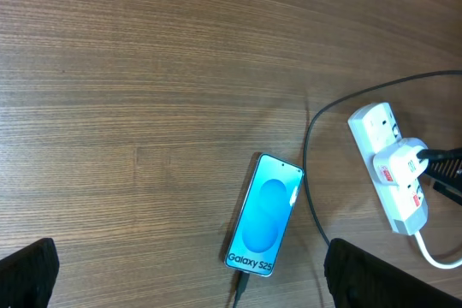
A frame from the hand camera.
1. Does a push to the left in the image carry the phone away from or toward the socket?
away from
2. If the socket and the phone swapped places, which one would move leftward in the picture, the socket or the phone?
the socket
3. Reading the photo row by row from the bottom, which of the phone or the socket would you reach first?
the phone
